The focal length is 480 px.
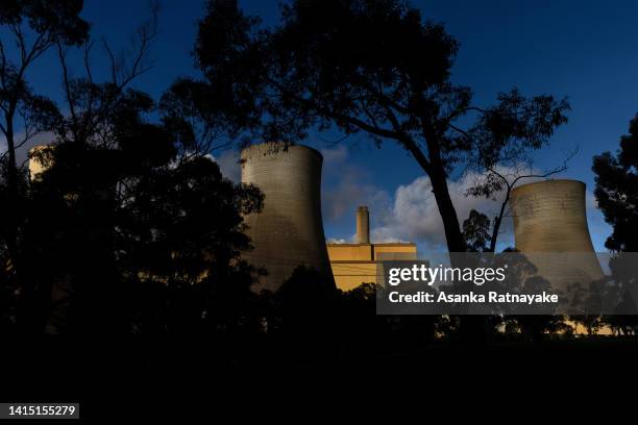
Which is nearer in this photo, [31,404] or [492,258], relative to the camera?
[31,404]

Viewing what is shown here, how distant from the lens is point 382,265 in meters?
38.4

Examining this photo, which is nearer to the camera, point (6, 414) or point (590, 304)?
point (6, 414)

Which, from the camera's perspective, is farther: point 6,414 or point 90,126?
point 90,126

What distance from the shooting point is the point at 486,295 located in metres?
23.9

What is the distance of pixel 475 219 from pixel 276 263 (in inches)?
424

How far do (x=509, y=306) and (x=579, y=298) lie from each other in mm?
6892

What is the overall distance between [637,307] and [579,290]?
3080 mm

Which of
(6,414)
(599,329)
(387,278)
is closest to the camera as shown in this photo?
(6,414)

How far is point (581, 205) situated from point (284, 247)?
1979 centimetres

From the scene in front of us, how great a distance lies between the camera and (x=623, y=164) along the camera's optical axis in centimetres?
2020

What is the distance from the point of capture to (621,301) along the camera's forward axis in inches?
1117

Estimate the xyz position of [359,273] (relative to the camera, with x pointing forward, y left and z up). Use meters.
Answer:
(39.81, -3.31, -5.03)

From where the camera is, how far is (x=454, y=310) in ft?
79.4

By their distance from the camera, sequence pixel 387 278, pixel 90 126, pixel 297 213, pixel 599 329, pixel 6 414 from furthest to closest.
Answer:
pixel 599 329 > pixel 387 278 > pixel 297 213 > pixel 90 126 > pixel 6 414

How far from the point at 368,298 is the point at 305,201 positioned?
563cm

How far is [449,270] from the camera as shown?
24.0 m

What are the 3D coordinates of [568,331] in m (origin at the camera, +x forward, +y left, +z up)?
(28.86, -14.93, -7.14)

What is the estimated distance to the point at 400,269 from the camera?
27.9 meters

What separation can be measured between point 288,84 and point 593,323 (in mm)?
28772

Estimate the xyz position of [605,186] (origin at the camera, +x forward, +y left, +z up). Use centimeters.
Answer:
(2069, -1226, 109)

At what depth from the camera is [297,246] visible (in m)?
22.7

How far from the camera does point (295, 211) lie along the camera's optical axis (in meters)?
22.9
